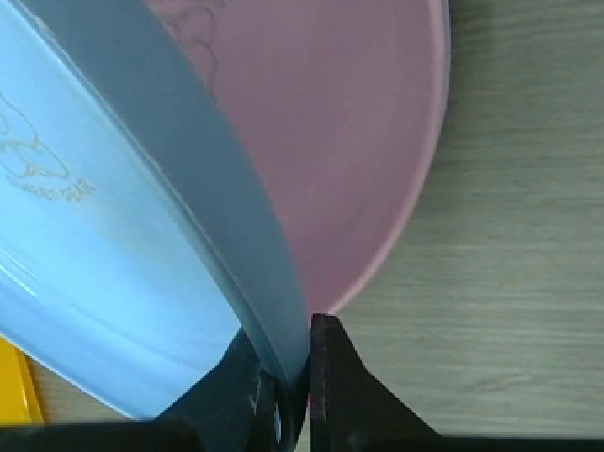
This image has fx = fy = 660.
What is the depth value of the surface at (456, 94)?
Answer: about 8.6 inches
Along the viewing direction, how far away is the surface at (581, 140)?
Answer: about 8.2 inches
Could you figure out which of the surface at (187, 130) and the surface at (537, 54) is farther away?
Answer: the surface at (537, 54)
